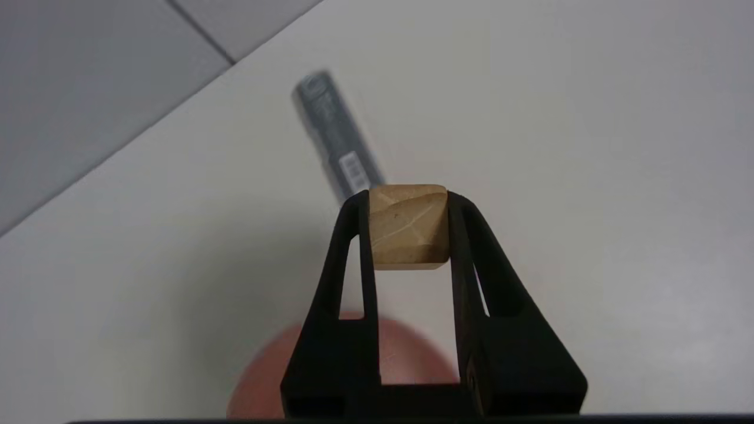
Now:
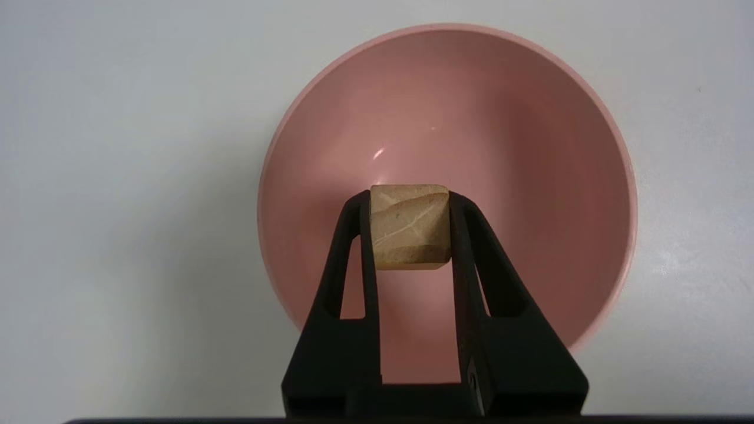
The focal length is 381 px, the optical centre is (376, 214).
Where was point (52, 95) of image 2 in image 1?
[56, 317]
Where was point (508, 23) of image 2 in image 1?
hidden
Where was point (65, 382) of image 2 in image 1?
out of view
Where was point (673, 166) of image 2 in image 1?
hidden
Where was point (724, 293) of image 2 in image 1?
out of view
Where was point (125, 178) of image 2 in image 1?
[119, 389]
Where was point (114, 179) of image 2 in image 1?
[109, 391]
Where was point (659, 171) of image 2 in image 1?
hidden
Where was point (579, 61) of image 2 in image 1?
hidden
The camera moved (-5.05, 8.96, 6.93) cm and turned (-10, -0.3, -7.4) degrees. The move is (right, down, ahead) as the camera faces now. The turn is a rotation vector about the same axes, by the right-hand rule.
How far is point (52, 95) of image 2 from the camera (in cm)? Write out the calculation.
Match in image 1: (56, 317)
Lens distortion: small
Corrected for the turn = (56, 317) rotated by (10, 0.3, 7.4) degrees = (60, 208)
Shift in y = 208 - 95 = 113 px
Pixels from centre = 208 - 214 = -6 px
Depth = (focal length · move down - pixels from centre · move ahead) / shift = (381 · 8.96 - (-6) · 6.93) / 113 = (3413.76 - (-41.58)) / 113 = 3455.34 / 113 = 30.6 cm
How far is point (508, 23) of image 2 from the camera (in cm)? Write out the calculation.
Match in image 1: hidden, so can't triangulate
Depth by eye ≈ 22.3 cm
